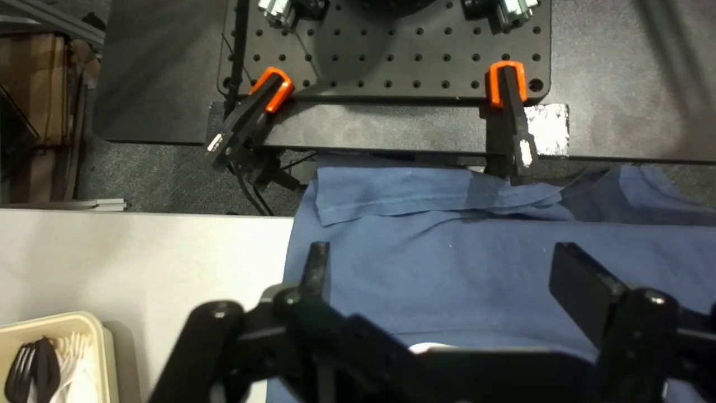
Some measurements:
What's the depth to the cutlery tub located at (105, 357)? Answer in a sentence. From where the picture was taken, the cutlery tub located at (105, 357) is about 16.4 inches away.
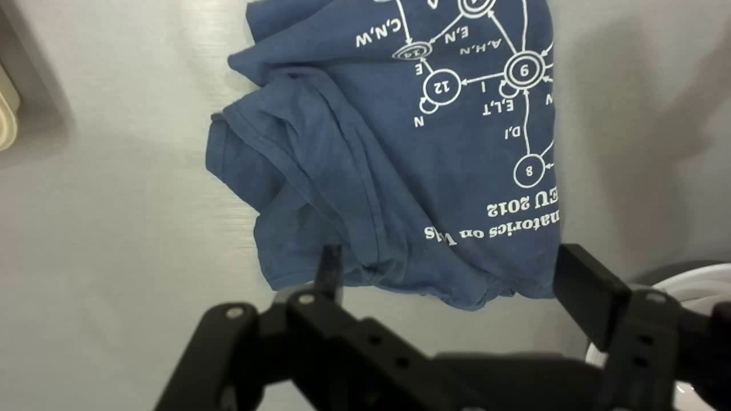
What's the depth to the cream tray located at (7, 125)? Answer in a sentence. From where the picture was taken, the cream tray located at (7, 125) is about 12.0 inches away.
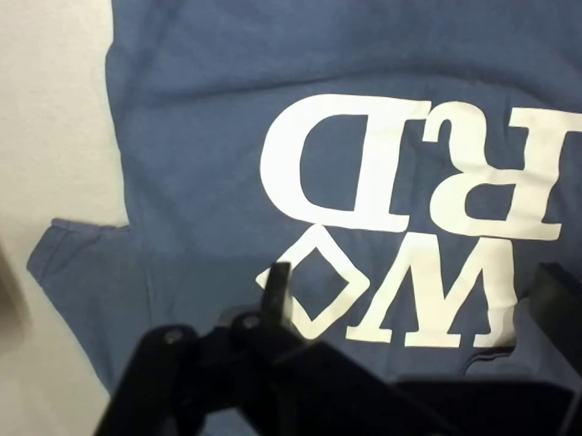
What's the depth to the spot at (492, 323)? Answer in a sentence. From where the picture was taken, the spot at (492, 323) is about 14.9 inches away.
